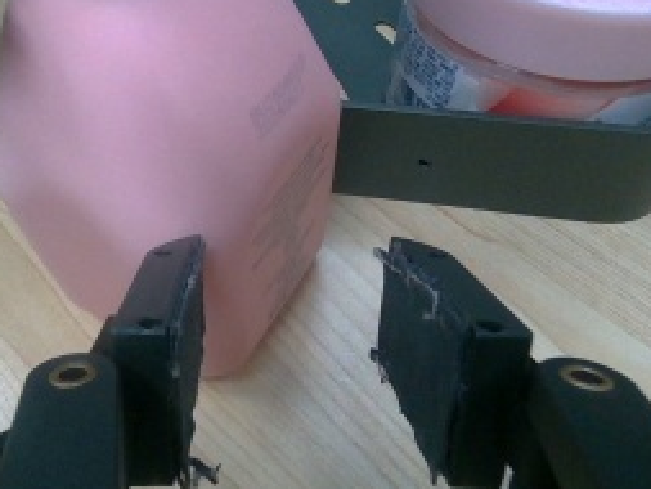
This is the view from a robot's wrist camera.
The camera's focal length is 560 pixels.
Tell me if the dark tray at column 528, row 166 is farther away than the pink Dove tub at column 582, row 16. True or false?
true
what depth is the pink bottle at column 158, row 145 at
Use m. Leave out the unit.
0.112
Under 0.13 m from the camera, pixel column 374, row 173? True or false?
false
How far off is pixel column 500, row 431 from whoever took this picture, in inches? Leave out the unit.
3.2
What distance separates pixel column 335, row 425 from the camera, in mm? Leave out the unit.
155
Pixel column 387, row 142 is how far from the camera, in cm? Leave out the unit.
18.2
